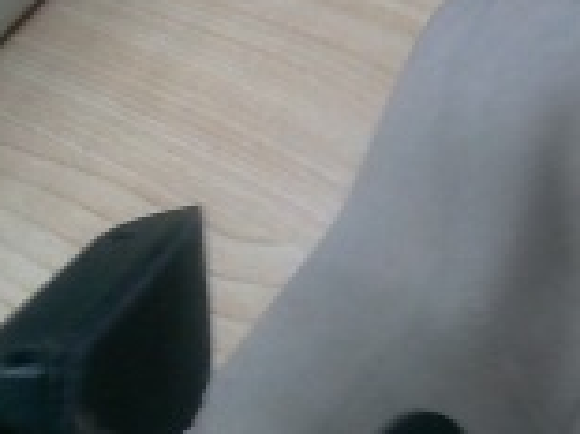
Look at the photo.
How far into the scene is the spot at pixel <458, 267>, counting from the camera? -> 146 millimetres
Find the distance between the spot at pixel <84, 13> and the camera. -> 261 millimetres
Check whether the distance from the camera to the spot at pixel <413, 342> is below 100 millimetres. -> No
Length of the straight line joining the spot at pixel <458, 267> and the spot at pixel <413, 342>? -> 17 millimetres
Estimate the distance that separates the spot at pixel <495, 293> and the spot at pixel <84, 13>. -> 174 millimetres
Range to the spot at pixel <555, 226>? -> 139 millimetres
